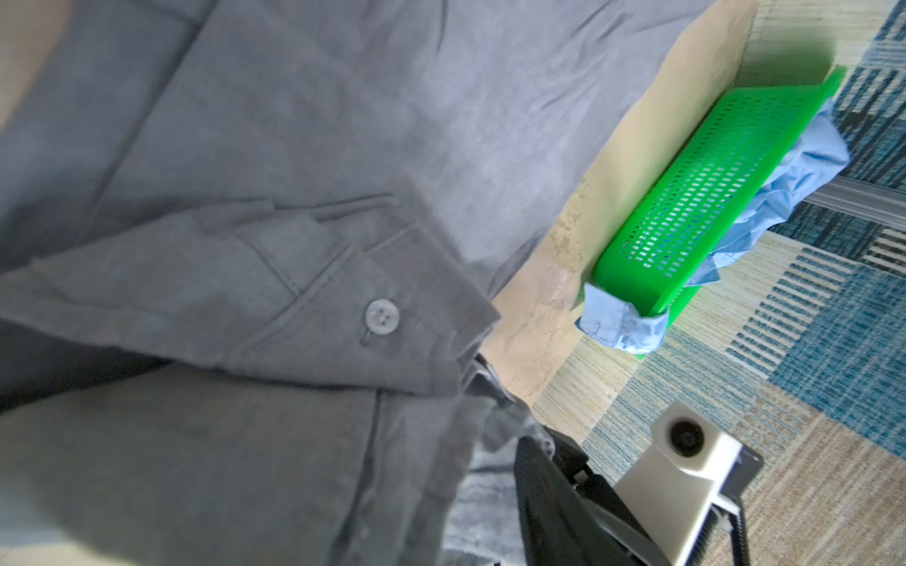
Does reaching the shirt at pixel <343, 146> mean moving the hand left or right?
Left
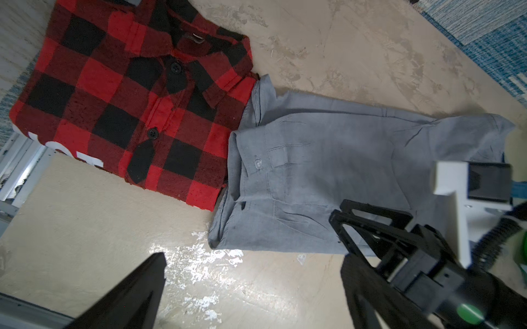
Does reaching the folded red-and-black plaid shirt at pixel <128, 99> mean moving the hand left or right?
Left
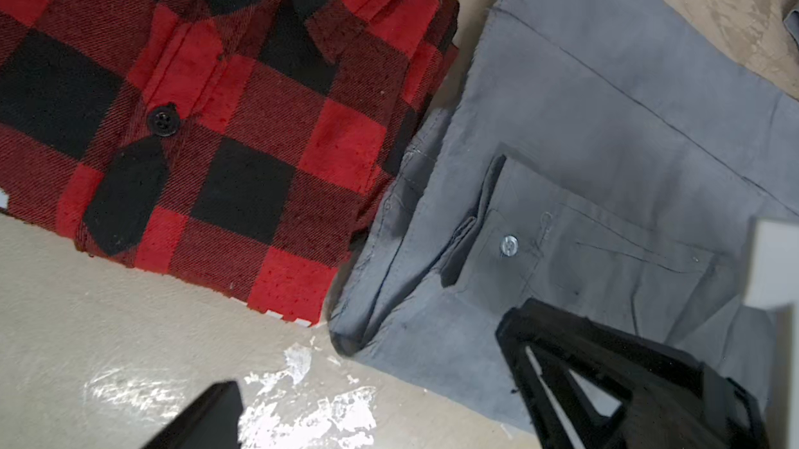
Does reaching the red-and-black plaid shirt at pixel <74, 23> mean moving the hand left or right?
Left
